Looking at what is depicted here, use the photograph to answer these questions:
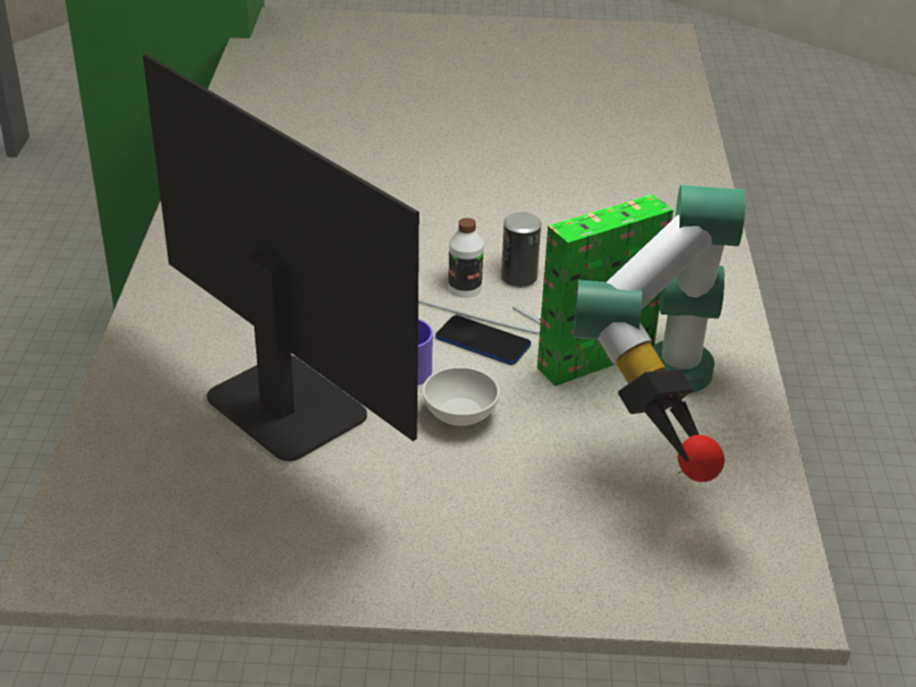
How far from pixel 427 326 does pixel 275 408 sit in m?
0.279

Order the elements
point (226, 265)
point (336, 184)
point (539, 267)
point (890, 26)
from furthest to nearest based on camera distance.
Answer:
point (890, 26) > point (539, 267) > point (226, 265) > point (336, 184)

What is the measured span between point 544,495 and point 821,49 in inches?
157.38

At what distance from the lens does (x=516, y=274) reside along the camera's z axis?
92.69 inches

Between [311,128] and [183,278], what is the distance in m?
0.601

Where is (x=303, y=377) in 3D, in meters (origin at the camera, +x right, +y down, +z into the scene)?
(-0.246, 0.054, 2.141)

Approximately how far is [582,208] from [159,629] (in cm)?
123.0

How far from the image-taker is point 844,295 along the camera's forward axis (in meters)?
4.021

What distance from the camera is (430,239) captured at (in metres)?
2.497

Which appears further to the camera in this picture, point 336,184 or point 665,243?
point 665,243

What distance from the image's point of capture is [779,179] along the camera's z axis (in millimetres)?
4577

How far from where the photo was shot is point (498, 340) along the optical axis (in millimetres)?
2236

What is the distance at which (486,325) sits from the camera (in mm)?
2269

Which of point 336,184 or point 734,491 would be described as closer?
point 336,184

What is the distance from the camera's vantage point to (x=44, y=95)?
4.940m

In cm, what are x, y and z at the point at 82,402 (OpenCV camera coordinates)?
(-58.5, 9.3, 209.1)

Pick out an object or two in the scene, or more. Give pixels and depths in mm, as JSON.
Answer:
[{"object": "bottle", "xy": [465, 260], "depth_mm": 2299}]

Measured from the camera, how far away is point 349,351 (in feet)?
6.158
